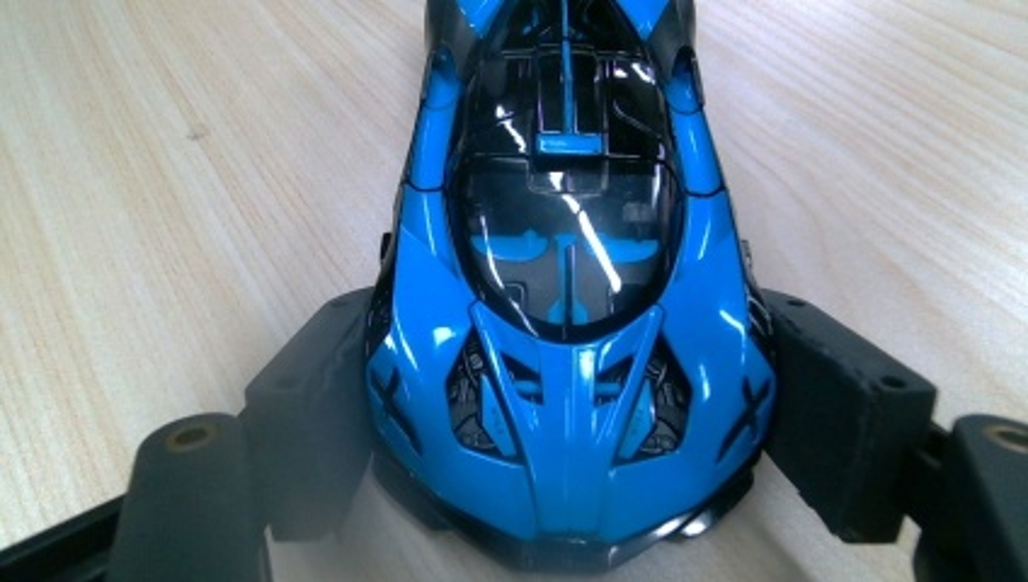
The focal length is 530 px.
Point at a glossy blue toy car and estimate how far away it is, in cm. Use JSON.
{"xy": [568, 372], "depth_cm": 8.1}
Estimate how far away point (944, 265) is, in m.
0.119
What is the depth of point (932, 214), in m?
0.127
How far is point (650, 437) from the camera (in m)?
0.080
